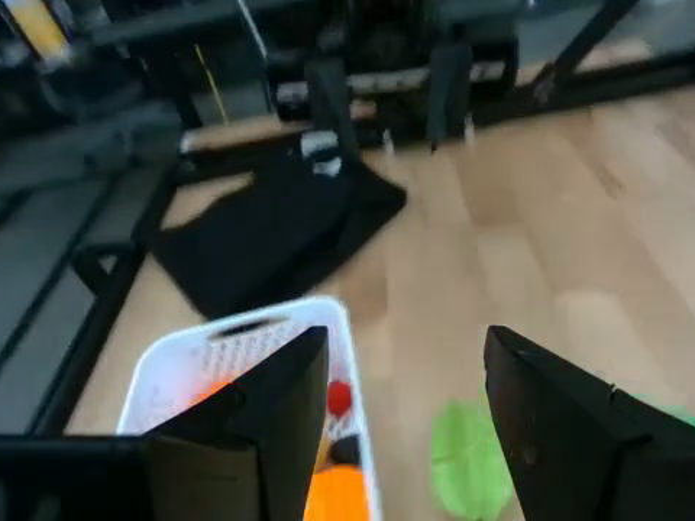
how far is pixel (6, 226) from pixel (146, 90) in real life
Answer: About 1121 mm, straight-line.
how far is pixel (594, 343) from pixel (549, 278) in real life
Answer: About 76 mm, straight-line.
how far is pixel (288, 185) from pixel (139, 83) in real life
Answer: About 2813 mm, straight-line.
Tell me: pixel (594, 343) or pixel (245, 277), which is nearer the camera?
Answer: Closer: pixel (594, 343)
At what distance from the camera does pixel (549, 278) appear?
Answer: 408 mm, roughly.
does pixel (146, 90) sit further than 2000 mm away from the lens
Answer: yes
